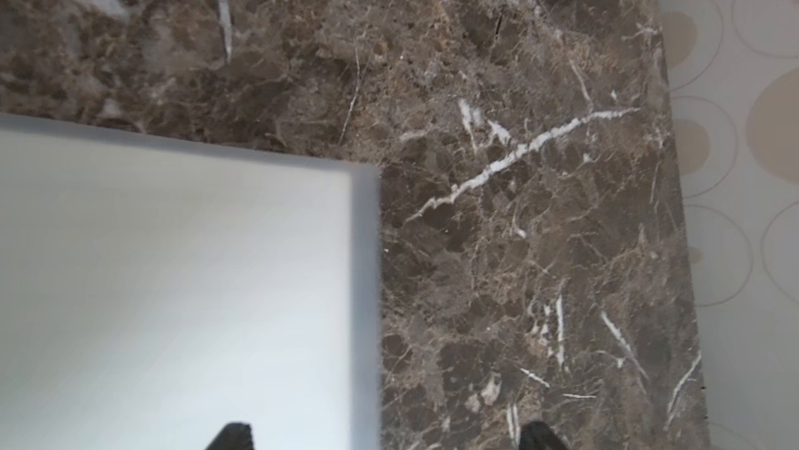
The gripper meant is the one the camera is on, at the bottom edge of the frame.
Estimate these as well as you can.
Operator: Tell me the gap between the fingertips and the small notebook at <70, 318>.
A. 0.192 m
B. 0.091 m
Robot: B.
